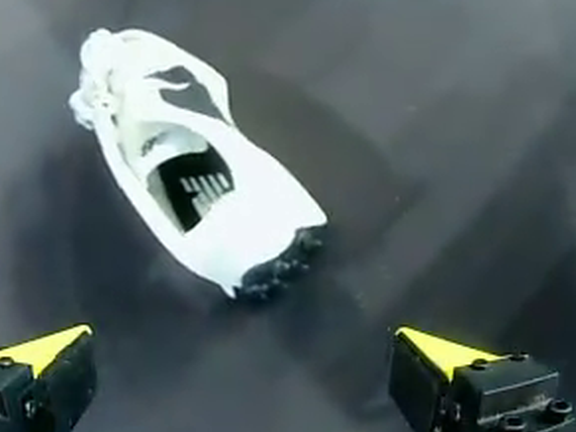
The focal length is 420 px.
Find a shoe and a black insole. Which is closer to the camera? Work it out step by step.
Shoe: at (226, 211), depth ≈ 21.5 cm
Black insole: at (196, 181), depth ≈ 30.0 cm
Comparison: 21.5 < 30.0
Closer to the camera: shoe
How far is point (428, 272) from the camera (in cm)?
26.8
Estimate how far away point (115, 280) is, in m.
0.365
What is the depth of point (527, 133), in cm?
26.0
